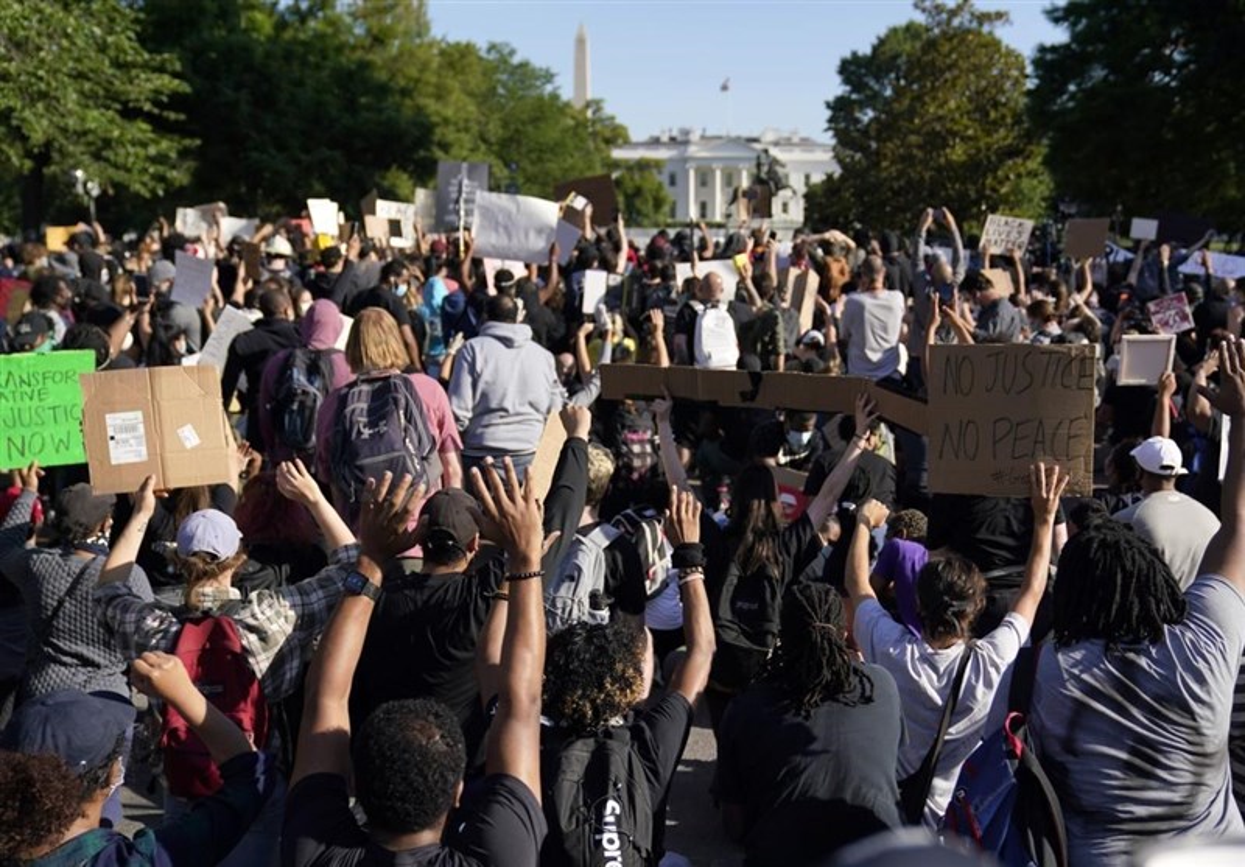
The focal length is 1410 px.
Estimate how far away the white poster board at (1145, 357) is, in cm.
796.1
